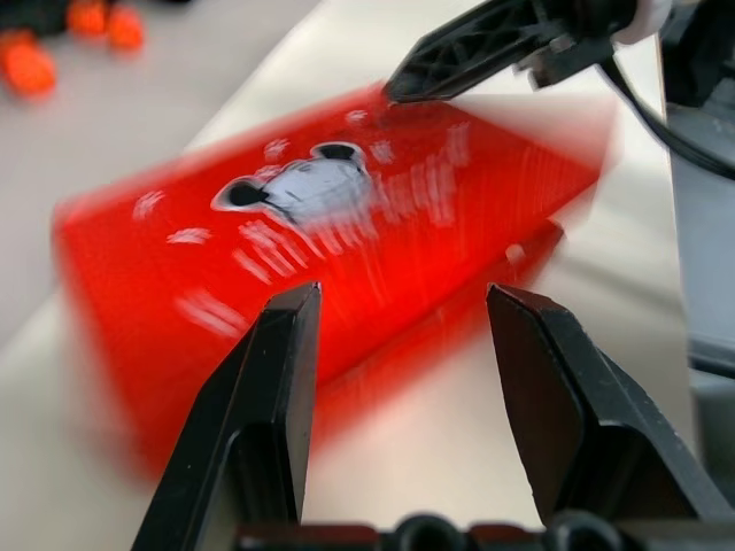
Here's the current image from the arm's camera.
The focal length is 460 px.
relative depth the point at x=6, y=114 wrt the point at x=487, y=66: 15.8 centimetres
viewer distance to the point at x=47, y=74: 37.1 centimetres
depth reading for the point at x=265, y=370: 6.7 centimetres
farthest of the point at x=110, y=56 and the point at x=210, y=389: The point at x=110, y=56
d(the point at x=47, y=74, the point at x=6, y=114): 4.7 centimetres
3D dist the point at x=487, y=66 to the point at x=210, y=389: 19.7 centimetres
